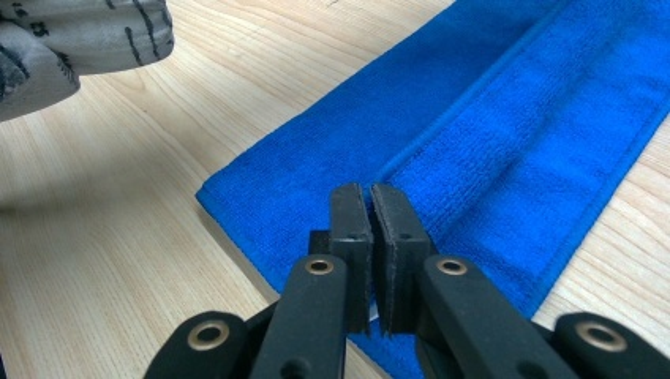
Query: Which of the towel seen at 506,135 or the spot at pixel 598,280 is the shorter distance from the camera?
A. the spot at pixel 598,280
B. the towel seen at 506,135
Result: A
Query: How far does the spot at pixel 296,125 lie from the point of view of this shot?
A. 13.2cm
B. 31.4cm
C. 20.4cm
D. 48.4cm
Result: C
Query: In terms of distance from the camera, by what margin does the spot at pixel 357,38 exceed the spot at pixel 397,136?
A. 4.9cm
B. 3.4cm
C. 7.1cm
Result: C
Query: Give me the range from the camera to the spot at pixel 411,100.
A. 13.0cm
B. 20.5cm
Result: B
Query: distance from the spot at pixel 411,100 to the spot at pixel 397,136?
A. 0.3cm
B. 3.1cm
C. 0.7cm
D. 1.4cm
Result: B
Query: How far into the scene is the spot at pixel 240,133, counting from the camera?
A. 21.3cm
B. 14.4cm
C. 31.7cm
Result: A
